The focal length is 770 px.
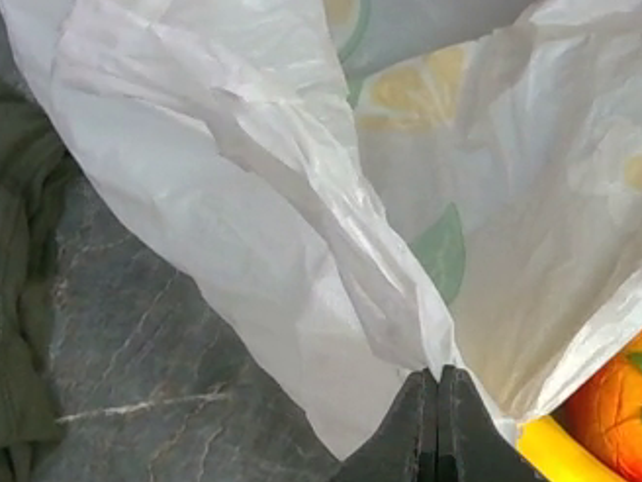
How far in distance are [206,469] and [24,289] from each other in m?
0.097

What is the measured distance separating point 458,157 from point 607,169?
5.7 centimetres

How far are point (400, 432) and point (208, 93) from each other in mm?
88

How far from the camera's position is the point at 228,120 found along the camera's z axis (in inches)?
6.43

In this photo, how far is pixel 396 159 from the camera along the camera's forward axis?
0.944 ft

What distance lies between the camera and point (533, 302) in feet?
0.739

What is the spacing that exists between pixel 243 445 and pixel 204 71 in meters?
0.189

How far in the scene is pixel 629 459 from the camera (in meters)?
0.253

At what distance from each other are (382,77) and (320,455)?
0.154 m

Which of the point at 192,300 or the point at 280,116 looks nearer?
the point at 280,116

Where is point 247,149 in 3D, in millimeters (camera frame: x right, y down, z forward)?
(-14, -18, 162)

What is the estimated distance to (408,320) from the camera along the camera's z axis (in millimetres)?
144

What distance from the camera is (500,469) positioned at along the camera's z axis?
3.65 inches

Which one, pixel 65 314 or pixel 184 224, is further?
pixel 65 314

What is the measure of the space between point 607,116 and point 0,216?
220mm

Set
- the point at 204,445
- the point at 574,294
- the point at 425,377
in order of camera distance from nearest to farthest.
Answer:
the point at 425,377 → the point at 574,294 → the point at 204,445

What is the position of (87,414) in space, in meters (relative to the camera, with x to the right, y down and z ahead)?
(-0.091, 0.069, 0.315)

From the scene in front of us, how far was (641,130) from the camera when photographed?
23.8cm

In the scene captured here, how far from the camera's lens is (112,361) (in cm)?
32.0

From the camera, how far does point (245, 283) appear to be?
0.195 meters

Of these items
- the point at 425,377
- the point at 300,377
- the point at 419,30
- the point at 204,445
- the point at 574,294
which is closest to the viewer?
the point at 425,377

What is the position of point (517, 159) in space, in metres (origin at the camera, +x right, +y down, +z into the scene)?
(0.068, -0.028, 0.260)

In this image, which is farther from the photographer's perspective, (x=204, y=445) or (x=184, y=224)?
(x=204, y=445)
